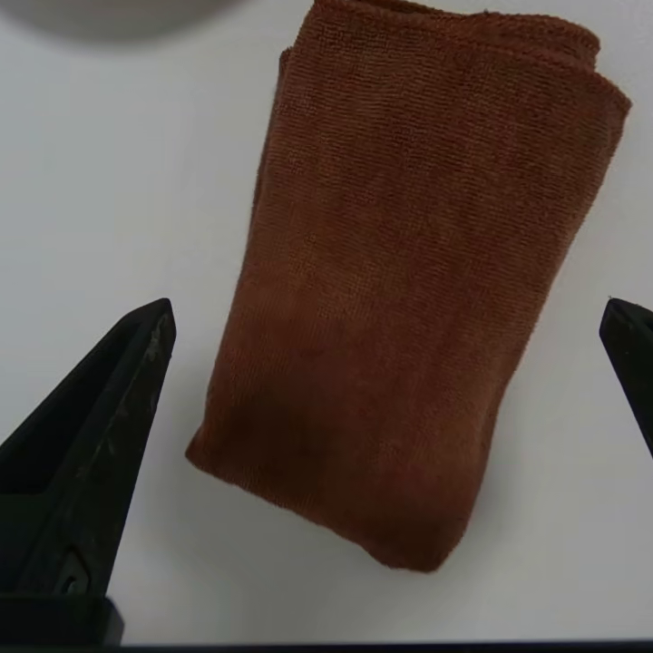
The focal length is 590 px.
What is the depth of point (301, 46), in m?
0.169
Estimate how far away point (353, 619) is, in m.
0.240
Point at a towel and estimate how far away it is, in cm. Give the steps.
Position in the image: (402, 291)
Endpoints: (253, 204), (538, 317)
Span in the image = √((538 - 253)² + (317 - 204)²) = 307 px
True span ≈ 9.3 cm
Distance from the camera = focal length × true span / span in the image = 590 × 9.3 / 307 = 17.9 cm
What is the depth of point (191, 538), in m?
0.257
